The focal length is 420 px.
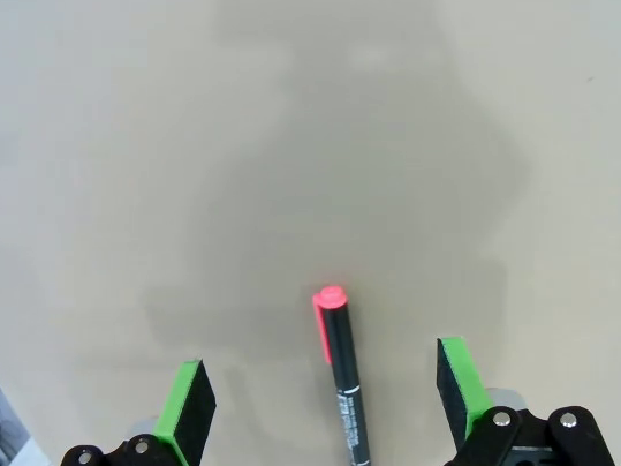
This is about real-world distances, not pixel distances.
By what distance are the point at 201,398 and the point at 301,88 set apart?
0.118 m

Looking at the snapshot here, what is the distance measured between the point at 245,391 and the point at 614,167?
0.196 m

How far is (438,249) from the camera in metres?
0.160

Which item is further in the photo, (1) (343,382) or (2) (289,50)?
(1) (343,382)

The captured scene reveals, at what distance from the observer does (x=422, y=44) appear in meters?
0.135

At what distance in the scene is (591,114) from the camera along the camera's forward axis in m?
0.135

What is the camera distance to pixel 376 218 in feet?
0.518

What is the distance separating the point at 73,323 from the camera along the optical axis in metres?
0.190

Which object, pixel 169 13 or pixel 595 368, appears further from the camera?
pixel 595 368

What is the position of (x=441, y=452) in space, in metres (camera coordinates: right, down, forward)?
(0.071, 0.118, 0.197)

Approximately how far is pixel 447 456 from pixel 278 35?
0.719 ft

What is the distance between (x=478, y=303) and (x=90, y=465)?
0.510 ft

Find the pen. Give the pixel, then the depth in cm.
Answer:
[345,400], 17.5 cm

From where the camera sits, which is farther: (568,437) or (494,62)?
(494,62)

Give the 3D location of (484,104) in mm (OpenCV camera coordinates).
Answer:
(64, -47, 139)

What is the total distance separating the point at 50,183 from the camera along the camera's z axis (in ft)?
0.543

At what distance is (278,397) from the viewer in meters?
0.191

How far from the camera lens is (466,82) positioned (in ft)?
0.452
